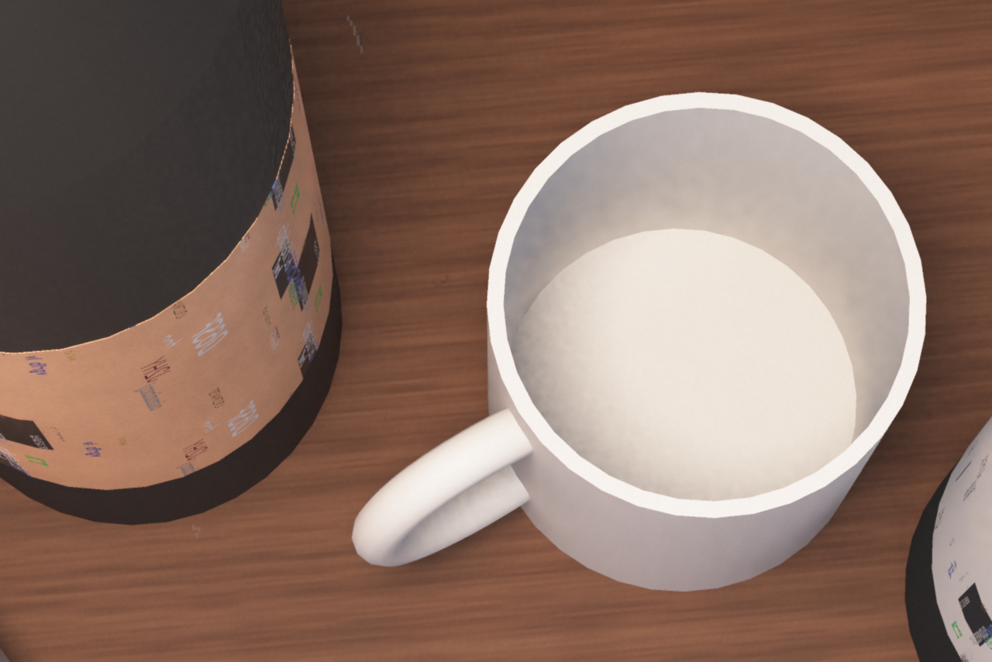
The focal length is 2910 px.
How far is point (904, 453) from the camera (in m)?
0.62
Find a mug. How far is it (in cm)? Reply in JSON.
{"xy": [677, 349], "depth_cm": 62.1}
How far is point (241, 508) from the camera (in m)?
0.62
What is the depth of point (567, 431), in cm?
61.7
